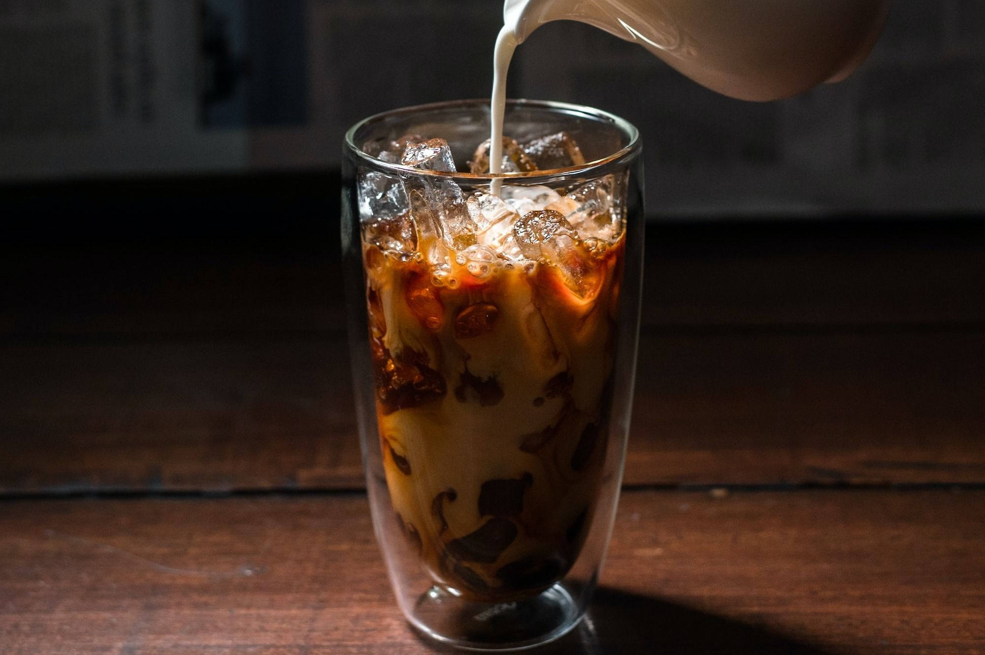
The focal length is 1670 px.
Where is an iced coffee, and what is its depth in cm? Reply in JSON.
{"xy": [491, 357], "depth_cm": 47.2}
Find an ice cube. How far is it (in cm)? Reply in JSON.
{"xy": [438, 196], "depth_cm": 46.6}
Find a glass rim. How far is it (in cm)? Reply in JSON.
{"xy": [519, 175], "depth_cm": 45.5}
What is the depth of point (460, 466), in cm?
48.8
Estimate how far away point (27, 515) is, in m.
0.578
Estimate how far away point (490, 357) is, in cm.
47.2
